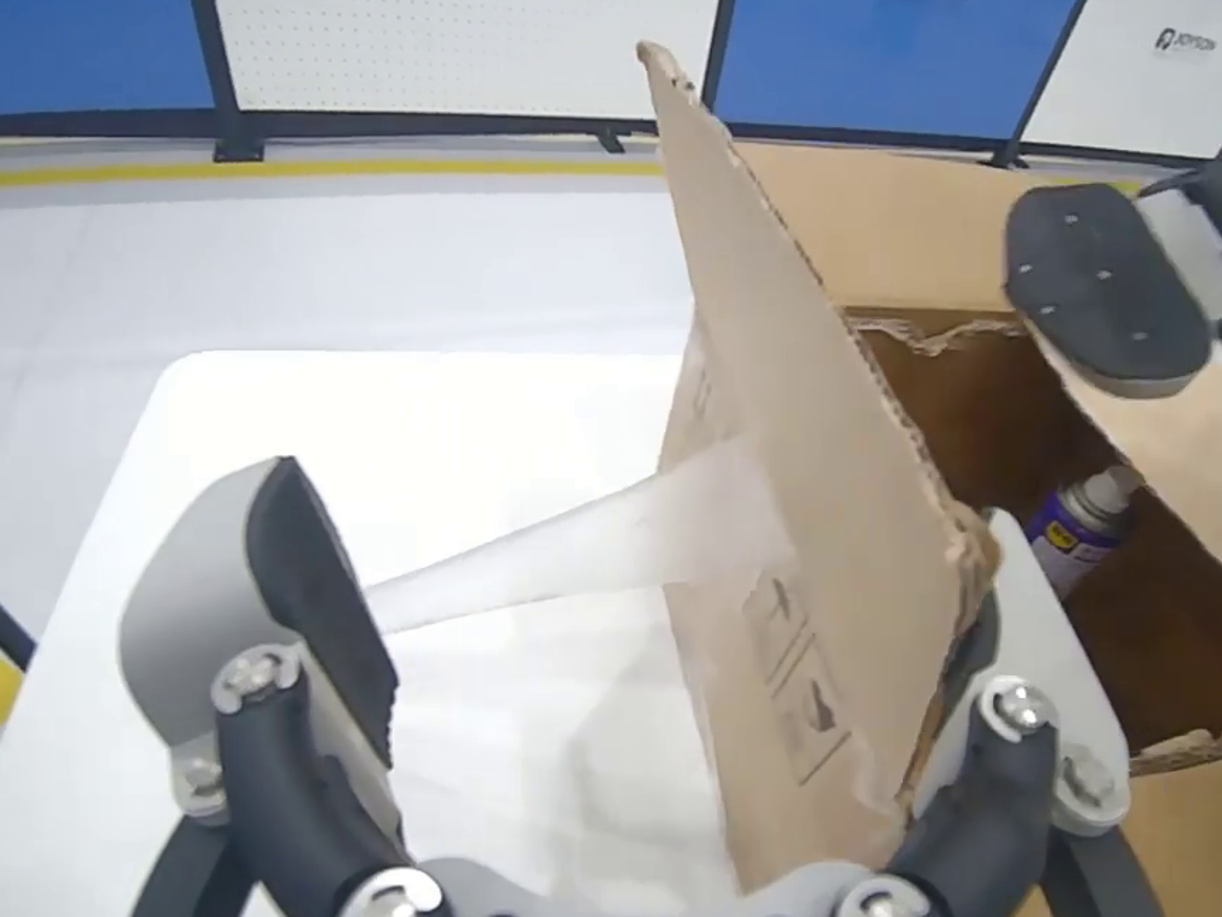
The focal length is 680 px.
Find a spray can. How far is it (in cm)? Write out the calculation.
Pixel: (1078, 527)
Endpoints: (1052, 493), (1112, 550)
Size in the image = √((1112 - 1052)² + (550 - 493)²) = 83 px
Real size ≈ 4.3 cm
Distance from the camera = focal length × real size / size in the image = 680 × 4.3 / 83 = 35.2 cm
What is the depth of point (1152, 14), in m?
2.241
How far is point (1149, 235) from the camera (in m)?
0.159
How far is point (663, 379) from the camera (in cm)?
52.8
